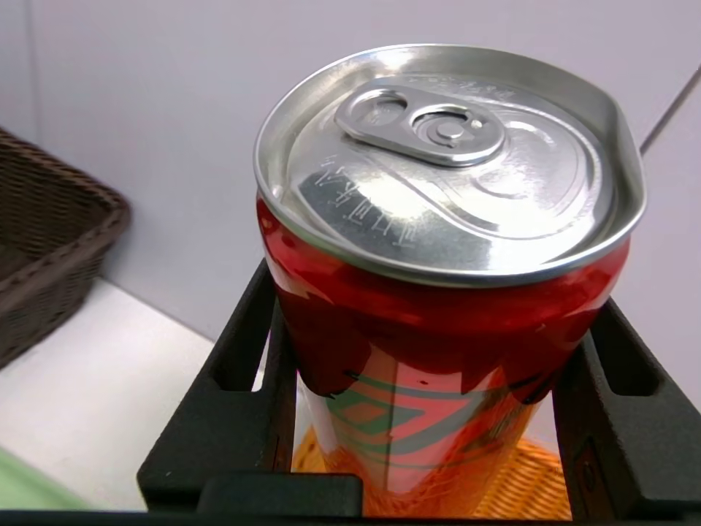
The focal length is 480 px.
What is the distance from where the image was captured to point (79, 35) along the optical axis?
340 mm

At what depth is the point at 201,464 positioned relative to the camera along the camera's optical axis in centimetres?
7.0

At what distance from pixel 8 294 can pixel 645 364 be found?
344 millimetres

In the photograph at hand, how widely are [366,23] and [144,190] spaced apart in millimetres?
229

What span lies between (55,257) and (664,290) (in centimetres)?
38.9

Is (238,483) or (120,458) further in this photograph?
(120,458)

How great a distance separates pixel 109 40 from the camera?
33.3 centimetres

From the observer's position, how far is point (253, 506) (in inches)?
2.47

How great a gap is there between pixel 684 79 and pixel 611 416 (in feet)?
0.706

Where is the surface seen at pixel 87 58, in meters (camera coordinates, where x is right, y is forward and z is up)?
(-0.187, 0.347, 0.146)

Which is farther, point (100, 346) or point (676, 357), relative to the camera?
point (100, 346)

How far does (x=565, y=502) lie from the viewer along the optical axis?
1.134ft

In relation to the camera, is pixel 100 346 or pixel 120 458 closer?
pixel 120 458

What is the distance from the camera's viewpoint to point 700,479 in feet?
0.208

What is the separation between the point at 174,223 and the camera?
394 millimetres

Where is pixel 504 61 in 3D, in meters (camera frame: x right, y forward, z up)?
(0.034, 0.104, 0.045)

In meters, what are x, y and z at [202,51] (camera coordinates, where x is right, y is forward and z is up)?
(-0.095, 0.310, 0.136)

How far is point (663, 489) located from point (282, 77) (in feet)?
0.948

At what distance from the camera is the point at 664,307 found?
270 mm

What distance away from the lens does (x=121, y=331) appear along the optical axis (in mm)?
433

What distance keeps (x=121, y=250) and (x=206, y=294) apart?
91 mm

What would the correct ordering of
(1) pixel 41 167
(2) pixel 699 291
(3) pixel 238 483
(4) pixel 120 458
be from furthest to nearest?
(1) pixel 41 167
(4) pixel 120 458
(2) pixel 699 291
(3) pixel 238 483

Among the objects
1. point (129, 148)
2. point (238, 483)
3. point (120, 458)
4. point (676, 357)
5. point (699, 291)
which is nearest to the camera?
point (238, 483)
